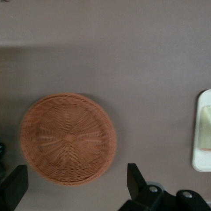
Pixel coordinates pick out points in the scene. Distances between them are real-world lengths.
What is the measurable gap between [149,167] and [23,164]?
43.5 centimetres

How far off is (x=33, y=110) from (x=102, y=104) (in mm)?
209

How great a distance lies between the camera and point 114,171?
575mm

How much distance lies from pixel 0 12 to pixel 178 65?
1.830 ft

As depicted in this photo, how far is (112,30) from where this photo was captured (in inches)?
19.86

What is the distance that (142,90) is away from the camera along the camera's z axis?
529 millimetres

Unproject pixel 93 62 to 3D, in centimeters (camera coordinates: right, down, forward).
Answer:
(-3.6, -13.0, 52.0)

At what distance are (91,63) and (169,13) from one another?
0.868 ft

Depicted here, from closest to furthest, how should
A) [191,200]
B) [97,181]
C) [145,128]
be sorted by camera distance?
[191,200]
[145,128]
[97,181]

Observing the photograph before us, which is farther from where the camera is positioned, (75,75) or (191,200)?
(75,75)

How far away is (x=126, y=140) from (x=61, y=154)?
219 millimetres

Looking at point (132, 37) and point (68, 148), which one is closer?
point (132, 37)

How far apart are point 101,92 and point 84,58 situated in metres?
0.117

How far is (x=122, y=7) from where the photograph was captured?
1.622ft

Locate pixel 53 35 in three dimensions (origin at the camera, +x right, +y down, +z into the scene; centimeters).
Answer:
(-15.9, -21.2, 51.2)

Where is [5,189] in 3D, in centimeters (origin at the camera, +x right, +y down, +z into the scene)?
(-6.4, 5.4, 10.7)

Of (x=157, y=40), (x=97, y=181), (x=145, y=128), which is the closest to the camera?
(x=157, y=40)

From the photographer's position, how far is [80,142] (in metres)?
0.547

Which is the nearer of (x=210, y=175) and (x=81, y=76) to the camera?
(x=81, y=76)

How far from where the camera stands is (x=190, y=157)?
0.561 m

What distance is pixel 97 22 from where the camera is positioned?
50.2 cm

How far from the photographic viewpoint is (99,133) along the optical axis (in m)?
0.540

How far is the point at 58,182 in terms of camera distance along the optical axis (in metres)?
0.534
